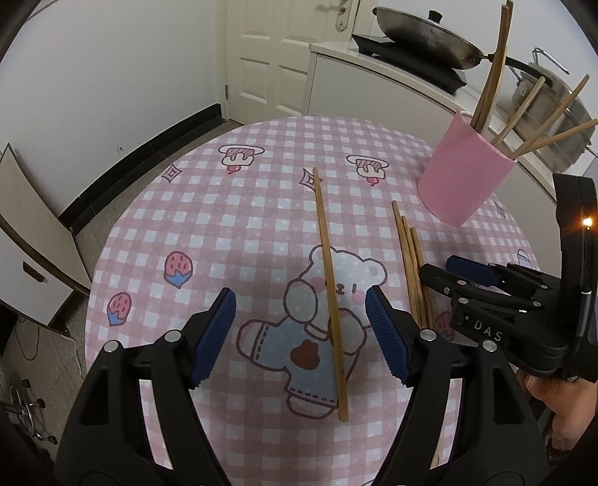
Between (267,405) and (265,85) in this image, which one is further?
(265,85)

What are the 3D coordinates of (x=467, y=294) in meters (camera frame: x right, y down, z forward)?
(0.106, 0.041, 0.116)

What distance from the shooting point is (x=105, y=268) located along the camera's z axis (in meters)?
0.151

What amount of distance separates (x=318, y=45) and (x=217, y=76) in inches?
47.71

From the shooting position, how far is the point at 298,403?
12.1 centimetres

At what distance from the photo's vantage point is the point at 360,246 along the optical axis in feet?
0.638

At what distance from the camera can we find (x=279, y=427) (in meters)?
0.110

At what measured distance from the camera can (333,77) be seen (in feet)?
1.434

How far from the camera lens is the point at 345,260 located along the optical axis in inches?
7.31

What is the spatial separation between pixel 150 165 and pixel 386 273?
4.880 feet

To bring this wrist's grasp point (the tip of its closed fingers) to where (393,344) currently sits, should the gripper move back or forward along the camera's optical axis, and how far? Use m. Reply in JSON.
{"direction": "back", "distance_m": 0.053}

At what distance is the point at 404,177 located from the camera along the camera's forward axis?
10.07 inches

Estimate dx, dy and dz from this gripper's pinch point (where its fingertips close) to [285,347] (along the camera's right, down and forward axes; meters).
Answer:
(-0.010, 0.044, 0.012)

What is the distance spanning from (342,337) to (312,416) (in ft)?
0.203

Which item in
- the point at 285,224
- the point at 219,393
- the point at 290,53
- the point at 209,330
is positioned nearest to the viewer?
the point at 209,330

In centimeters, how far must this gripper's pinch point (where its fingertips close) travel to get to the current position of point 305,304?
3.7

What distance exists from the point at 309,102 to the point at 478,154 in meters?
0.473

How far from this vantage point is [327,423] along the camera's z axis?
11.4cm

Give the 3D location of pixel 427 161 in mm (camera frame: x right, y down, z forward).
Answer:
(181, -100, 286)

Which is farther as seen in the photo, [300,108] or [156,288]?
[300,108]

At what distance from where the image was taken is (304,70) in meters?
0.936

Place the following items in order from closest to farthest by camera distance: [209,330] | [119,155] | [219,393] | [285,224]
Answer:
[209,330], [219,393], [285,224], [119,155]

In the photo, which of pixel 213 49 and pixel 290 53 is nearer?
pixel 290 53

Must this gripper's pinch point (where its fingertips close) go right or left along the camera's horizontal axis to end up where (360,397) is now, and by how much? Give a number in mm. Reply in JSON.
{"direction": "right", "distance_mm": 42}

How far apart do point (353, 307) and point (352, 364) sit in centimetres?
4.4

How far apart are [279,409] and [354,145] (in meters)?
0.289

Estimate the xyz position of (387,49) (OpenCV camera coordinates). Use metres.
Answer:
(0.185, -0.388, 0.357)
